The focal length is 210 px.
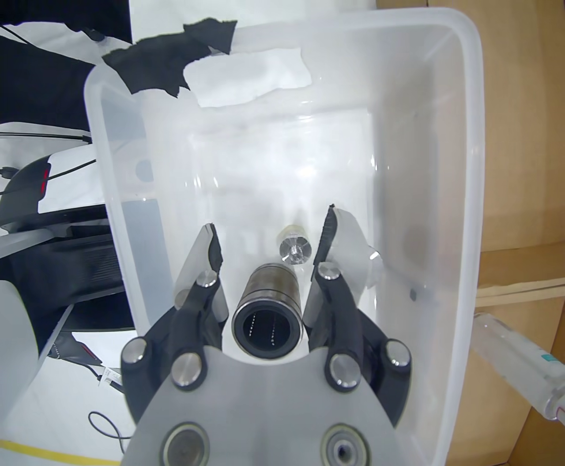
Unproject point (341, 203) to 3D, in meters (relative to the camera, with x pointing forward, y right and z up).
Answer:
(0.196, 0.062, 0.020)

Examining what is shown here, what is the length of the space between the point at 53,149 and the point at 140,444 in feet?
3.165

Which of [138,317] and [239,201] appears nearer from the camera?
[138,317]

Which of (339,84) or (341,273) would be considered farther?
(339,84)

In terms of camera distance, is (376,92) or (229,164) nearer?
(376,92)

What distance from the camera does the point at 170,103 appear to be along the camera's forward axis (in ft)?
0.473

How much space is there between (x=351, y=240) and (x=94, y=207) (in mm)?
564

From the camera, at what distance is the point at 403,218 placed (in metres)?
0.165

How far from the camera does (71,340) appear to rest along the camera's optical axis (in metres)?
0.506

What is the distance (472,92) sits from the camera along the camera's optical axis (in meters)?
0.090

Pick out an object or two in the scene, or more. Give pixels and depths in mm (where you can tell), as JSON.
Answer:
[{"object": "dark cylindrical bearing", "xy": [268, 309], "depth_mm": 145}, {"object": "clear plastic bin", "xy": [471, 132]}, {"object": "bottle", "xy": [516, 354]}]

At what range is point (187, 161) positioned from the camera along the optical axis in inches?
7.90

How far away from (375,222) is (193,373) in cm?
18.6

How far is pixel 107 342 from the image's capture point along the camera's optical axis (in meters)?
0.503

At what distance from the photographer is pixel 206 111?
191 mm

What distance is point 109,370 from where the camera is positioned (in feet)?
2.755

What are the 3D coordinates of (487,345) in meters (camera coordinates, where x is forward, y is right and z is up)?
(0.175, 0.197, -0.112)

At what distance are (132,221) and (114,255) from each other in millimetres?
544
